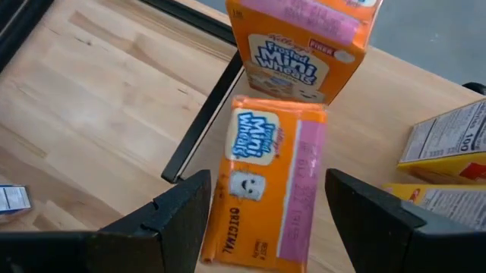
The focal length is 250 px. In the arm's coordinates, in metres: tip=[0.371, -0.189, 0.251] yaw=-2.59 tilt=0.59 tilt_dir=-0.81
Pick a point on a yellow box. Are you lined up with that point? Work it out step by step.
Yellow box: at (444, 154)
Spot straight below the gripper: (271, 178)
Offset right in the picture ≈ 0.104 m
Offset up in the picture ≈ 0.017 m
Picture right, in the arm's axes = (cos(yaw), sin(yaw)) = (cos(-2.59), sin(-2.59)) = (-0.852, -0.524)
Picture up, in the arm's axes = (-sin(yaw), cos(yaw)) = (0.524, -0.852)
Move = offset right × picture right + offset up × picture up = 0.104 × (-0.852, -0.524) + 0.017 × (0.524, -0.852) = (-0.080, -0.069) m
Goal = tip + move = (0.371, -0.189) + (-0.080, -0.069) = (0.291, -0.258) m
Distance to move = √((-0.080)² + (-0.069)²) = 0.106 m
Lined up (within 0.02 m)? 0.106 ≥ 0.02, so no
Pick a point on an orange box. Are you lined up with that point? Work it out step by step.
Orange box: at (302, 37)
Spot straight below the gripper: (271, 178)
Offset right in the picture ≈ 0.016 m
Offset up in the picture ≈ 0.068 m
Picture right, in the arm's axes = (cos(yaw), sin(yaw)) = (cos(-2.59), sin(-2.59)) = (-0.852, -0.524)
Picture up, in the arm's axes = (-sin(yaw), cos(yaw)) = (0.524, -0.852)
Move = offset right × picture right + offset up × picture up = 0.016 × (-0.852, -0.524) + 0.068 × (0.524, -0.852) = (0.022, -0.066) m
Goal = tip + move = (0.371, -0.189) + (0.022, -0.066) = (0.393, -0.255) m
Distance to move = √(0.022² + (-0.066)²) = 0.070 m
Lined up (within 0.02 m)? 0.070 ≥ 0.02, so no
